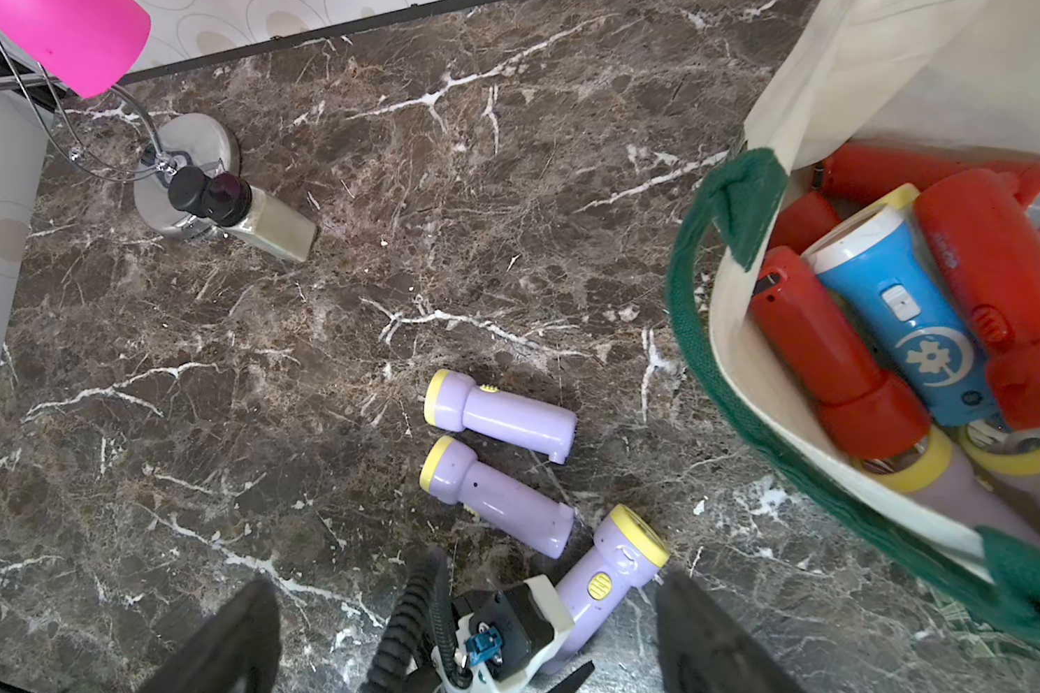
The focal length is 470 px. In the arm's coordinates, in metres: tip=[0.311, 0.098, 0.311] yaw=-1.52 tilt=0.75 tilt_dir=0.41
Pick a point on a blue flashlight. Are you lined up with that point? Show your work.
Blue flashlight: pixel (901, 326)
Spot straight below the gripper: (586, 491)
Offset right in the image ≈ 0.178 m
Offset up in the image ≈ 0.092 m
Image right, in the arm's axes = (cos(yaw), sin(yaw)) = (cos(-1.52), sin(-1.52)) = (0.051, -0.999)
Image up, in the arm's axes = (-sin(yaw), cos(yaw)) = (0.999, 0.051)
Move = offset right × image right + offset up × image up = 0.178 × (0.051, -0.999) + 0.092 × (0.999, 0.051) = (0.101, -0.173) m
Goal = tip + move = (0.311, 0.098) + (0.101, -0.173) = (0.412, -0.075) m
Distance to move = √(0.101² + (-0.173)²) = 0.200 m
Lined up (within 0.02 m)? 0.200 ≥ 0.02, so no
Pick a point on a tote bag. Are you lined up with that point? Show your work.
Tote bag: pixel (888, 13)
Spot straight below the gripper: (586, 491)
Offset right in the image ≈ 0.136 m
Offset up in the image ≈ 0.182 m
Image right, in the arm's axes = (cos(yaw), sin(yaw)) = (cos(-1.52), sin(-1.52)) = (0.051, -0.999)
Image up, in the arm's axes = (-sin(yaw), cos(yaw)) = (0.999, 0.051)
Move = offset right × image right + offset up × image up = 0.136 × (0.051, -0.999) + 0.182 × (0.999, 0.051) = (0.189, -0.127) m
Goal = tip + move = (0.311, 0.098) + (0.189, -0.127) = (0.500, -0.029) m
Distance to move = √(0.189² + (-0.127)²) = 0.228 m
Lined up (within 0.02 m)? 0.228 ≥ 0.02, so no
